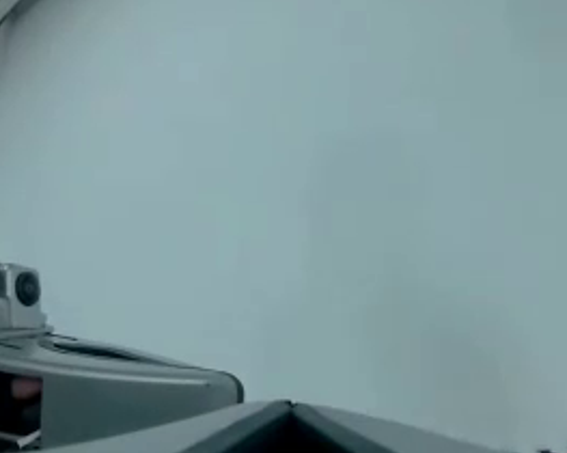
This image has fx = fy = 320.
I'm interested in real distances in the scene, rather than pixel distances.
Question: Distance of pixel (376, 156) relative to pixel (421, 324)?
Answer: about 35.5cm

Question: Distance of pixel (358, 18) relative to pixel (460, 152)?
Answer: about 42.7cm

Question: Distance of pixel (455, 374) relative to pixel (180, 158)?
Answer: about 84.8cm

Question: Pick the nearer of pixel (180, 158) and pixel (421, 324).
Answer: pixel (421, 324)

Question: How big is the depth gap between pixel (376, 156) and pixel (455, 374)?
Answer: about 12.0cm

Question: Figure out whether pixel (70, 11) or pixel (358, 18) is nearer the camera.
Answer: pixel (358, 18)

